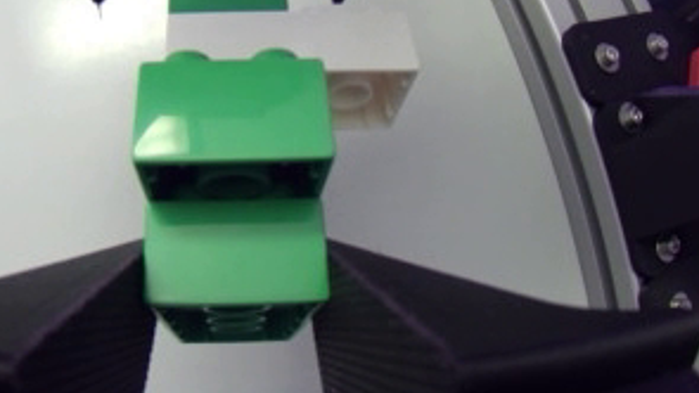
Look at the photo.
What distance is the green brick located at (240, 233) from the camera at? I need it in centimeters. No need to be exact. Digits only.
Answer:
9
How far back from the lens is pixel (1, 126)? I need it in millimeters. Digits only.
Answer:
210
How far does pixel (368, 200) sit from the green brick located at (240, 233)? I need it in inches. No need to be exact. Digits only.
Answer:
6
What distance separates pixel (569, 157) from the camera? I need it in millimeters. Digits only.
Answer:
247
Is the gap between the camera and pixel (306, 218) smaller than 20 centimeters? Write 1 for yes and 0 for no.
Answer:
1
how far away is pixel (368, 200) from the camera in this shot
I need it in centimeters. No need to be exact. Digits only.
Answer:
24
